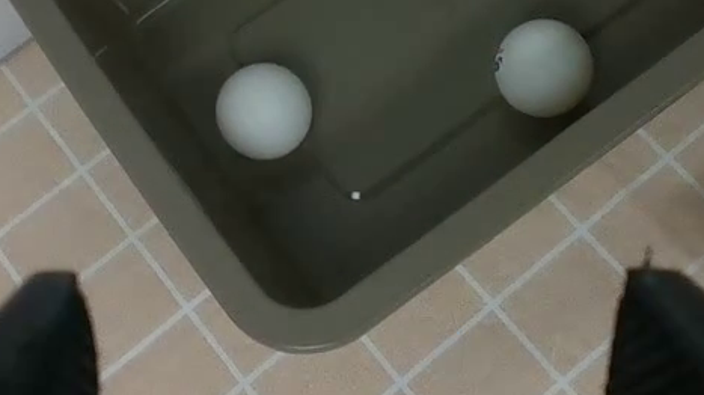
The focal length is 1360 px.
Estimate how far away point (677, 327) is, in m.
0.101
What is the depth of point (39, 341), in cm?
10.0
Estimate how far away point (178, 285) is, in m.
0.559
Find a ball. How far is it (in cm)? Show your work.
Pixel: (261, 97)
Edge pixels: (216, 111), (311, 111)
Size in the image = 311 − 216 = 95 px
Physical size ≈ 3.9 cm
Depth = focal length × physical size ÷ size in the image = 1360 × 3.9 ÷ 95 = 55.8 cm
